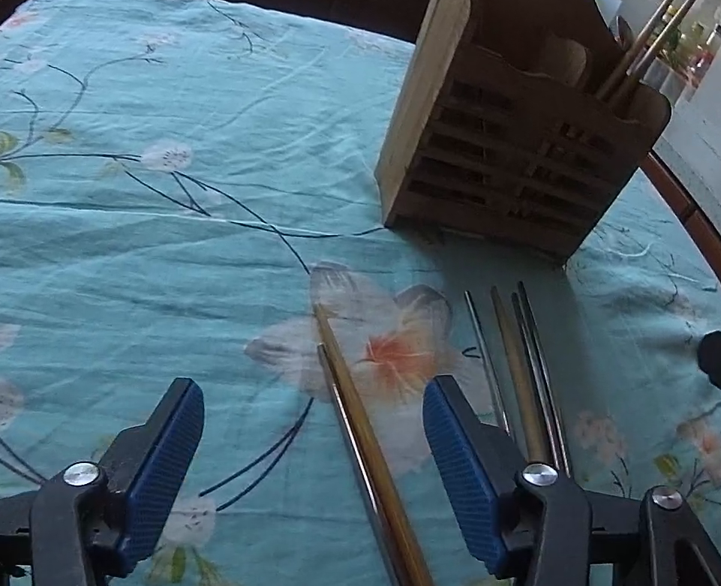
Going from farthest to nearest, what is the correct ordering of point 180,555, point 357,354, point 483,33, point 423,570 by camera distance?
point 483,33 > point 357,354 > point 423,570 > point 180,555

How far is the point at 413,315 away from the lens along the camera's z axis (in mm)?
226

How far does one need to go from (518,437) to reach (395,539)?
79 millimetres

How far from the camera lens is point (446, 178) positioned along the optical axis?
0.802 feet

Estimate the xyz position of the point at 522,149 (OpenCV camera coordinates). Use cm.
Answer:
(8.9, -7.6, 23.2)

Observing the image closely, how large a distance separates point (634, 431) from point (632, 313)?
0.104 metres

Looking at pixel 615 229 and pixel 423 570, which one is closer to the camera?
pixel 423 570

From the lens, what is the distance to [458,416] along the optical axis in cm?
10.0

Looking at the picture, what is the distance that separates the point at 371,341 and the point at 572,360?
0.410ft

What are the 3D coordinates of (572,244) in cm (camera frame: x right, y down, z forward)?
(14.5, -3.1, 29.1)

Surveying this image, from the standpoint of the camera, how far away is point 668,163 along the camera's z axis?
521mm

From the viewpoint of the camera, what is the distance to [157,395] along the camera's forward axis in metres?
0.157

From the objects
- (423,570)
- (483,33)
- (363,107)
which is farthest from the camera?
(363,107)

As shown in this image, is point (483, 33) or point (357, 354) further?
point (483, 33)

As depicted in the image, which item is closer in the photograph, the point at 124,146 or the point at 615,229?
the point at 124,146

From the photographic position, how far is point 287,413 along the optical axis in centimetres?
17.2

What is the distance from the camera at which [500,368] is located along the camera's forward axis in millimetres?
224

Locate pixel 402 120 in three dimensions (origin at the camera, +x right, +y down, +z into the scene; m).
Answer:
(0.026, -0.100, 0.257)

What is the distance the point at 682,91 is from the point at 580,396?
38.40 inches

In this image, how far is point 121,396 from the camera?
0.497 ft

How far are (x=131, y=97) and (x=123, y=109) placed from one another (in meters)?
0.018

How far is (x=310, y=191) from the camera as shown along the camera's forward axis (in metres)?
0.263

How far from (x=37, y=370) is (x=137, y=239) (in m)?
0.081
